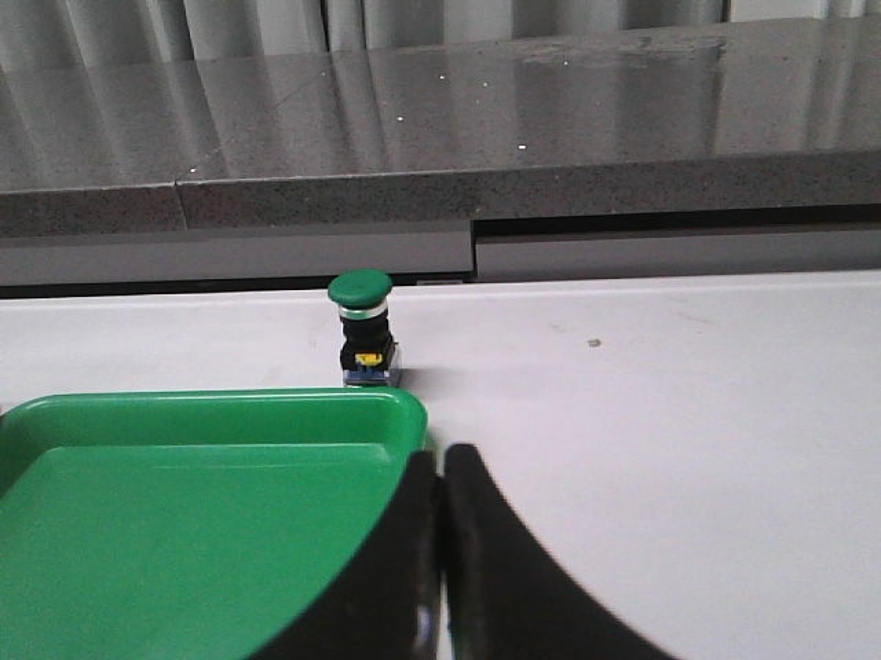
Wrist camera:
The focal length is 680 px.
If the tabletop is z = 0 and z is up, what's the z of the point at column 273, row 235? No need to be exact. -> Its height is 2 in.
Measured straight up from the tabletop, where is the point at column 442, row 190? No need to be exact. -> It's 3 in up.
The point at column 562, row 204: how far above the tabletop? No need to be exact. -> It's 3 in up.
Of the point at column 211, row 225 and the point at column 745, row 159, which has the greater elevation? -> It's the point at column 745, row 159.
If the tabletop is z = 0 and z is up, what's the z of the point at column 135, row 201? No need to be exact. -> Its height is 3 in.
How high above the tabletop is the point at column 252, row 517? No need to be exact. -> It's 0 in up.
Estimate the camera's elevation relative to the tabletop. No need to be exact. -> It's 10 in up.
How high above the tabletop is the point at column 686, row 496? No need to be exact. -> It's 0 in up.
